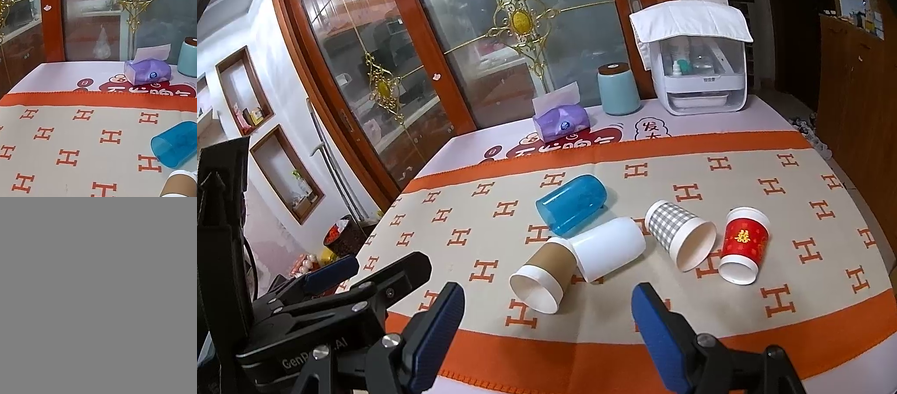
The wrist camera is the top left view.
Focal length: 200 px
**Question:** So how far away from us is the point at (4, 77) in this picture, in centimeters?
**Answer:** About 126.9 cm.

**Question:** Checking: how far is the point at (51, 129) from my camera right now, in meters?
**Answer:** About 0.508 m.

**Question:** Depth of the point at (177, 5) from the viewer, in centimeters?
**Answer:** About 71.6 cm.

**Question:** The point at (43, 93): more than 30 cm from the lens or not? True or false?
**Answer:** True.

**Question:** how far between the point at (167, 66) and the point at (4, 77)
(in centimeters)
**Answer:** About 105.7 cm.

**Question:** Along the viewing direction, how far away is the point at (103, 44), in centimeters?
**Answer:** About 87.6 cm.

